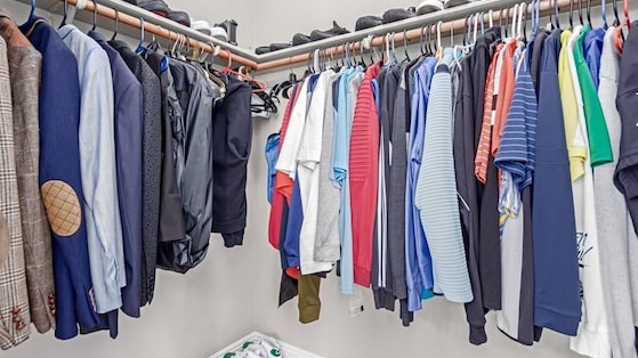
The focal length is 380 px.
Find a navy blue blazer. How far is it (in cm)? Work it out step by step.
Position in the image: (62, 179)
Edges: (48, 24), (75, 334)
Apparent size = √((75 − 48)² + (334 − 24)²) = 311 px
Physical size ≈ 74.9 cm
Distance from the camera = focal length × physical size ÷ apparent size = 380 × 74.9 ÷ 311 = 91.5 cm
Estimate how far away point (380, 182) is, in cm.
119.8
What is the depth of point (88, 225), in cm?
94.8
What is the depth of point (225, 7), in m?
2.08
